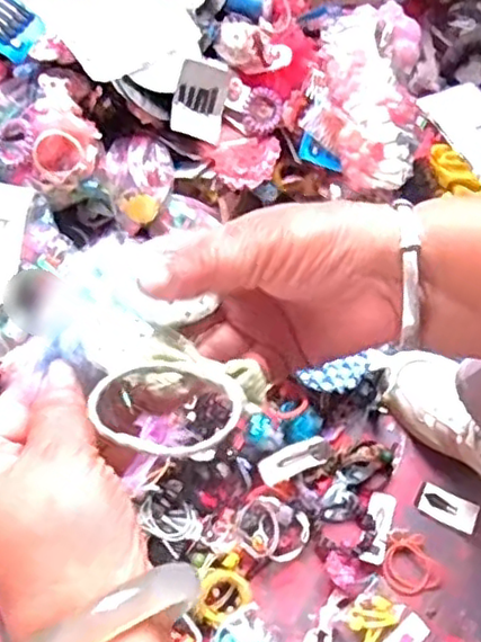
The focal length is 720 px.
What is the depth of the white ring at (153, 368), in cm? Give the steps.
Endpoints: (87, 405), (244, 410)
True span ≈ 6.1 cm
Span in pixels = √((244 − 87)² + (410 − 405)²) = 157 px
Depth = focal length × true span / span in pixels = 720 × 6.1 / 157 = 28.0 cm
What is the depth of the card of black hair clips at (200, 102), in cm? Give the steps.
Endpoints: (212, 60), (197, 139)
True span ≈ 9.3 cm
Span in pixels = √((212 − 197)² + (139 − 60)²) = 80 px
Depth = focal length × true span / span in pixels = 720 × 9.3 / 80 = 83.7 cm
